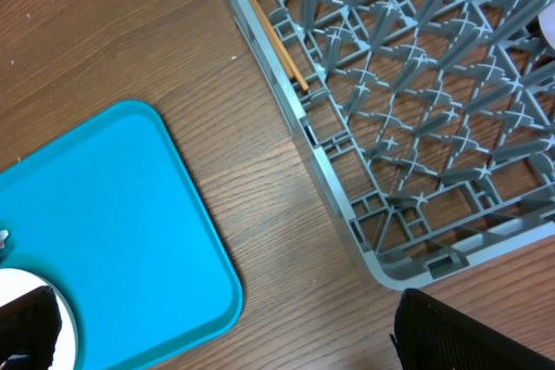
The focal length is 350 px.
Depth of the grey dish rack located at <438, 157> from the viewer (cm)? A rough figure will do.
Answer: 37
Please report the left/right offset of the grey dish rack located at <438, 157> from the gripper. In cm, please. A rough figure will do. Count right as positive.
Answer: 22
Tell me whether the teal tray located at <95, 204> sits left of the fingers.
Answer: Yes
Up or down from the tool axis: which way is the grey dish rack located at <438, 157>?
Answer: down
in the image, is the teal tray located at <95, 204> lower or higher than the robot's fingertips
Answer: Higher
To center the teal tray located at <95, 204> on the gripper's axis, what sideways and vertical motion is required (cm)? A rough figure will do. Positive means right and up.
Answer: (-17, -15)
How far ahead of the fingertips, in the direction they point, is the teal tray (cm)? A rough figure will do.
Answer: 32
